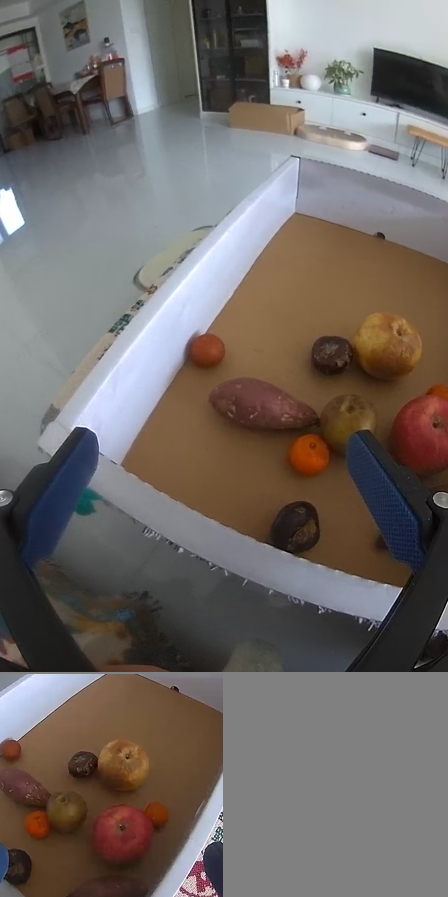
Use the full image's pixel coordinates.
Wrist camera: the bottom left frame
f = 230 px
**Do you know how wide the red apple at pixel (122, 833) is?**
roughly 5.9 cm

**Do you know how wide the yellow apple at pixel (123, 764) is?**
roughly 6.2 cm

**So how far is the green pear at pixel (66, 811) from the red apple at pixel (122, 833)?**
roughly 6.9 cm

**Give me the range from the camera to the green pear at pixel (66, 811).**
roughly 24.9 cm

